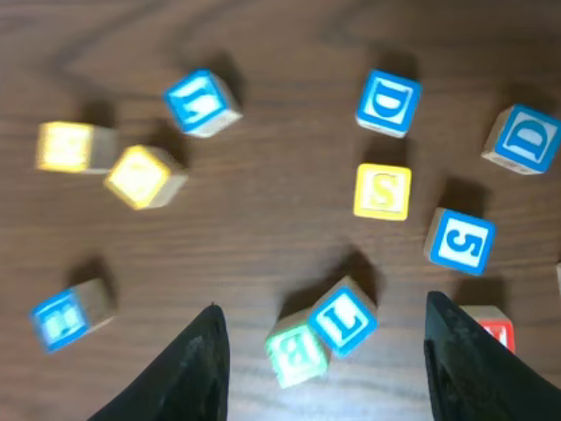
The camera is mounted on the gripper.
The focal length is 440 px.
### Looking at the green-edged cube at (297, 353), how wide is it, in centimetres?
roughly 3.0 cm

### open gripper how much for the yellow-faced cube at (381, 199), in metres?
roughly 0.030 m

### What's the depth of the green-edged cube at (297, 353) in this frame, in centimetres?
roughly 25.4 cm

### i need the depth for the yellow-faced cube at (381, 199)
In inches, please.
roughly 9.9 in

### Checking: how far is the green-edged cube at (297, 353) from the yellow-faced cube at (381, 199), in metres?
roughly 0.102 m

